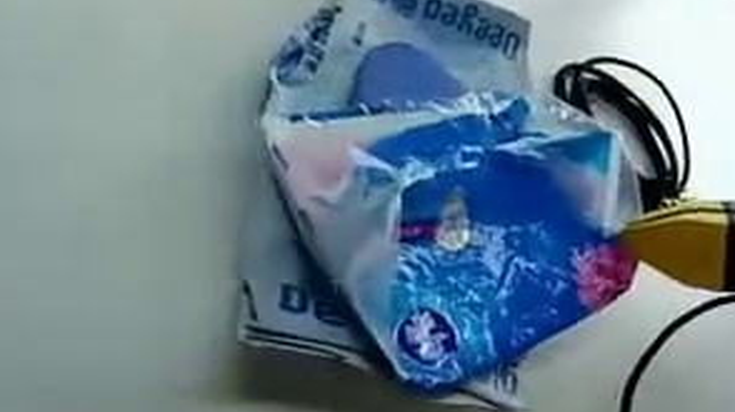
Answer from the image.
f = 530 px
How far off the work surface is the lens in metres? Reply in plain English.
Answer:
The lens's height over the work surface is 0.155 m.
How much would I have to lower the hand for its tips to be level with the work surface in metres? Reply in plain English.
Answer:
The tool tip's height over the work surface is 0.032 m.
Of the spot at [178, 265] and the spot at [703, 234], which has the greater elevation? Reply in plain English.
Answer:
The one that's higher is the spot at [703, 234].
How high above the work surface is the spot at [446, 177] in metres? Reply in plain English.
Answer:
Relative to the work surface, the height of the spot at [446, 177] is 0.032 m.
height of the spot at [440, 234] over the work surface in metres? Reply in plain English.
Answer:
Relative to the work surface, the height of the spot at [440, 234] is 0.028 m.
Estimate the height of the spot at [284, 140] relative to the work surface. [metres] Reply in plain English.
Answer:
Measured up from the work surface, the spot at [284, 140] is at 0.023 m.
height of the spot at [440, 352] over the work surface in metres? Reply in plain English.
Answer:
Relative to the work surface, the height of the spot at [440, 352] is 0.023 m.
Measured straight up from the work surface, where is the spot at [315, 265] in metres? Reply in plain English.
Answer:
Relative to the work surface, the height of the spot at [315, 265] is 0.017 m.
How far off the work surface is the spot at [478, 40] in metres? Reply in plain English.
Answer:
Measured up from the work surface, the spot at [478, 40] is at 0.016 m.
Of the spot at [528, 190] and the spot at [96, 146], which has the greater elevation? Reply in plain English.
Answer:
The one that's higher is the spot at [528, 190].
